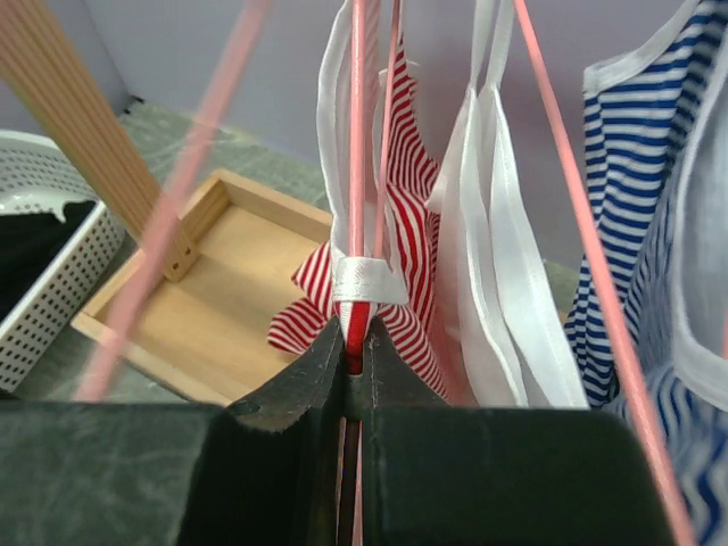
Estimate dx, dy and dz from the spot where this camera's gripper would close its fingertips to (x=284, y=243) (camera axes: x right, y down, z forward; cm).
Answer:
(-10.0, -5.0, 38.8)

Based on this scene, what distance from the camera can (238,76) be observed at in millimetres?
550

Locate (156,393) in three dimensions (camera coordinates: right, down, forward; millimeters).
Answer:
(-220, 125, 452)

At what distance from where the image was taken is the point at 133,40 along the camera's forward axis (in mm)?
612

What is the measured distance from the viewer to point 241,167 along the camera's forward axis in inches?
24.02

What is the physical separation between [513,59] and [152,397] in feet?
1.535

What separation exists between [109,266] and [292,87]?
304mm

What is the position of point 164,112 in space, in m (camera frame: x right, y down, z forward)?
(-0.315, -0.240, 0.671)

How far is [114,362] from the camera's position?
46.8cm

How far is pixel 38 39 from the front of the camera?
0.918 ft

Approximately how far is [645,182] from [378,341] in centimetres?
21.1

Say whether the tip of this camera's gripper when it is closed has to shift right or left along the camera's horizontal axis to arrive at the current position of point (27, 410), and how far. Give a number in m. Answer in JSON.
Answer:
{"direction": "left", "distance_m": 0.021}

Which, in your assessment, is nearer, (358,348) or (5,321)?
(358,348)

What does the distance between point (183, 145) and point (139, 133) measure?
0.077 meters

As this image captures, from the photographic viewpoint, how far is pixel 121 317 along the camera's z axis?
465 millimetres

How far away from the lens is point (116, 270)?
0.525m

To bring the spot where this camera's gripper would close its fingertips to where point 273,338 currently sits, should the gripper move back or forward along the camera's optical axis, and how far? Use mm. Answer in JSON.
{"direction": "forward", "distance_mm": 286}

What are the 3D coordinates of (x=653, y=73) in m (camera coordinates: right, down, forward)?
(0.153, -0.107, 0.241)

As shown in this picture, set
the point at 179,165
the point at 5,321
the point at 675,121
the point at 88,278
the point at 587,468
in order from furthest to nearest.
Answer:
the point at 179,165 → the point at 88,278 → the point at 5,321 → the point at 675,121 → the point at 587,468

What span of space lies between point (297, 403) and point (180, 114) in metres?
0.700

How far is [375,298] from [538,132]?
0.363 m

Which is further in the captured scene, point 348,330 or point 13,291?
point 13,291

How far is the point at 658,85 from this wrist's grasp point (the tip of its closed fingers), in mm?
216

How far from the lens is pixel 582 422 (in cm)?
3.3

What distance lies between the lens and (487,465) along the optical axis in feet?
0.102

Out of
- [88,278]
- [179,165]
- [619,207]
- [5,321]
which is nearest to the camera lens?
[619,207]

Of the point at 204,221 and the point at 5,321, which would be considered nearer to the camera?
the point at 5,321
